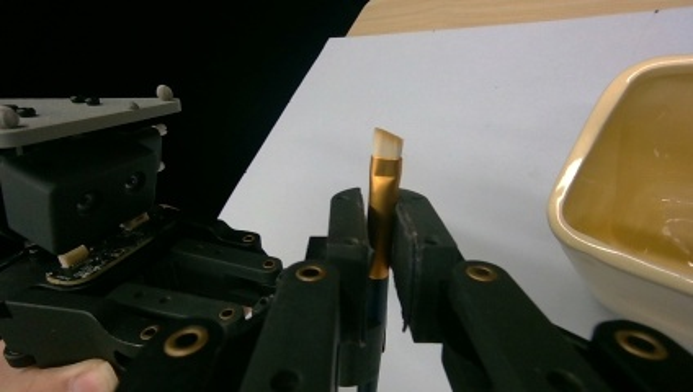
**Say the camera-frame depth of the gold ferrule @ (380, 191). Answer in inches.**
About 3.8 in.

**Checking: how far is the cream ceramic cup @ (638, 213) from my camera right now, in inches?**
About 8.0 in.

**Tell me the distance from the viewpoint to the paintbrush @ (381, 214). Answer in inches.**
About 3.8 in.

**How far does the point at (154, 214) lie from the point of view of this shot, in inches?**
About 6.0 in.

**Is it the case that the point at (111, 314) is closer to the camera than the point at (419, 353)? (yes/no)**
Yes.

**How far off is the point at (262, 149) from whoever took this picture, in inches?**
About 20.8 in.

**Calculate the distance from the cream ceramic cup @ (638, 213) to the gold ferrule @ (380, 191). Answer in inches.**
About 7.5 in.

